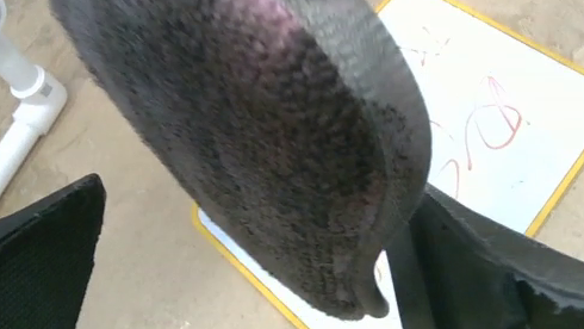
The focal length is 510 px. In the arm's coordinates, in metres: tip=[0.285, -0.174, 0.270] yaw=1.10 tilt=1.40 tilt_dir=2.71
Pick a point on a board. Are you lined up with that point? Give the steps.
Board: at (522, 110)
Spot straight below the gripper: (248, 180)
Gap right in the image: about 0.159 m
Gap up in the image: about 0.146 m
Image right, in the arm's axes = (cos(yaw), sin(yaw)) = (cos(1.10), sin(1.10)) = (0.454, 0.891)
Image up, in the arm's axes = (-sin(yaw), cos(yaw)) = (-0.891, 0.454)
Move = gap right * image right + gap up * image up = 0.159 * (0.454, 0.891) + 0.146 * (-0.891, 0.454) = (-0.058, 0.208) m
New position = tip + move = (0.285, -0.174) + (-0.058, 0.208) = (0.227, 0.034) m
Length of the move = sqrt((-0.058)^2 + 0.208^2) = 0.216 m
Lined up (within 0.02 m)? 0.216 >= 0.02, so no
